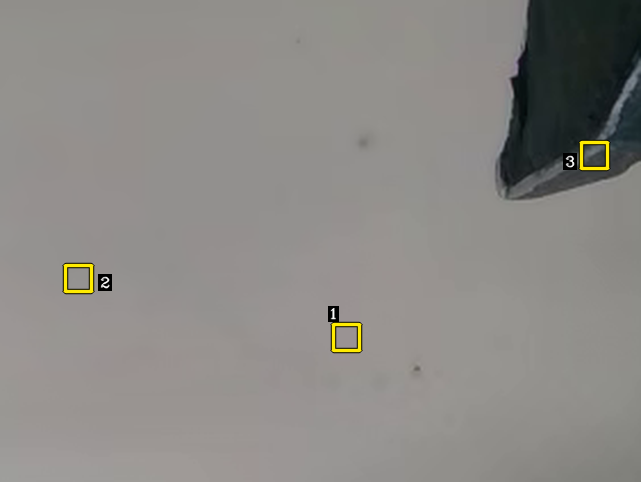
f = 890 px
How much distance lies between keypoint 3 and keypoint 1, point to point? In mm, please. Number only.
242
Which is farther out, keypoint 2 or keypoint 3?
keypoint 2
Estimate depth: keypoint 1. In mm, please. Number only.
316
